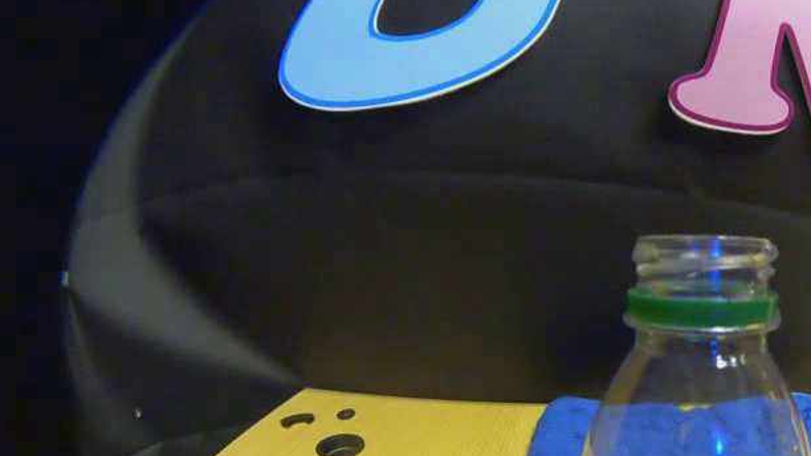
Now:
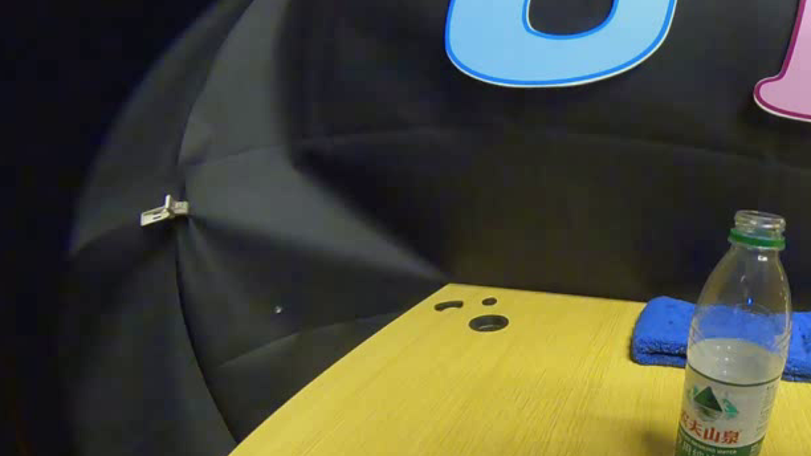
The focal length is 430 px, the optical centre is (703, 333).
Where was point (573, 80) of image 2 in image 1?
[420, 93]
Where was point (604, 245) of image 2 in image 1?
[474, 330]
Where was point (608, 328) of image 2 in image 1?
[495, 448]
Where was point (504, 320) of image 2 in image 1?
[359, 441]
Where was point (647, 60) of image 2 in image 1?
[520, 59]
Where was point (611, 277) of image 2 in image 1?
[495, 373]
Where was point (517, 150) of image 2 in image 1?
[353, 200]
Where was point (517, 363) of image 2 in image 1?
out of view
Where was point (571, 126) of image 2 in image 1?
[418, 160]
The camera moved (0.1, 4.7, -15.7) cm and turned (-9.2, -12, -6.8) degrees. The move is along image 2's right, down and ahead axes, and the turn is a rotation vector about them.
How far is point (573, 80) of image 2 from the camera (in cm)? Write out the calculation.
Match in image 1: (420, 93)
Lens distortion: too large to triangulate
Depth: about 39.2 cm
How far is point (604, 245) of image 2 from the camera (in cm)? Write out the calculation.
Match in image 1: (474, 330)
Lens distortion: too large to triangulate
Depth: about 54.9 cm
